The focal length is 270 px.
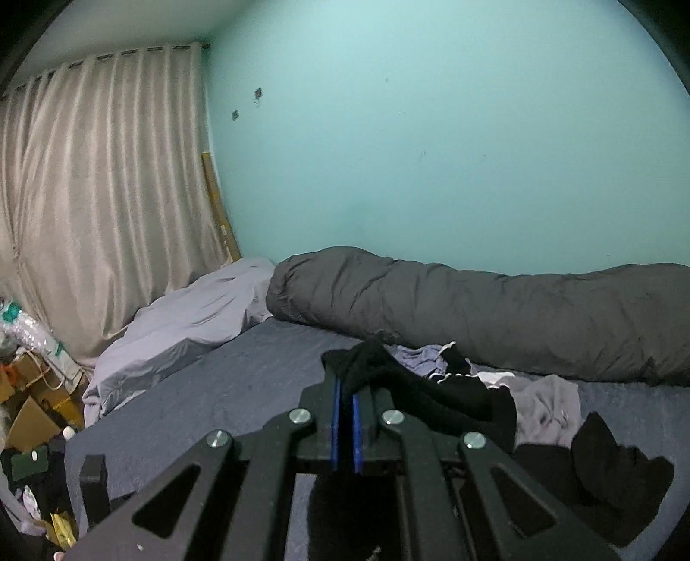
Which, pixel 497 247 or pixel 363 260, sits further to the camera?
pixel 363 260

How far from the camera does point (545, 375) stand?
1.692 ft

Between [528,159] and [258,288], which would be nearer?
[528,159]

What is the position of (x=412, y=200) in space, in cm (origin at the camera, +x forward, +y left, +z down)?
(94.5, -26.0, -36.7)

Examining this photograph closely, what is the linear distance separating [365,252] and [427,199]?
339 mm

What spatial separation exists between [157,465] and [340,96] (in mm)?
1466

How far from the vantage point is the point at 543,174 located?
606 millimetres

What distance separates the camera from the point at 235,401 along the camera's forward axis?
0.69m

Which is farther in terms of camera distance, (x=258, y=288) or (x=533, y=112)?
(x=258, y=288)

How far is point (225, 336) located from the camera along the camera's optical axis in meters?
1.03

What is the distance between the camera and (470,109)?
66.2 cm

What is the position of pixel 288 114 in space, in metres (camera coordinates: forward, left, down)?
(1.107, 0.286, -0.933)

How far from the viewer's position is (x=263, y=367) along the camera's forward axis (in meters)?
0.83

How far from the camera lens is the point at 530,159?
0.62 meters

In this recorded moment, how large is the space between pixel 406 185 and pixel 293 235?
27.87 inches

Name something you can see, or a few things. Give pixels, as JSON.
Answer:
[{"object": "curtain", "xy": [99, 194]}, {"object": "black garment", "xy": [380, 367]}]

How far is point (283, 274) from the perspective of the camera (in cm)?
103.9

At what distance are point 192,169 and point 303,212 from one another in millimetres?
1003
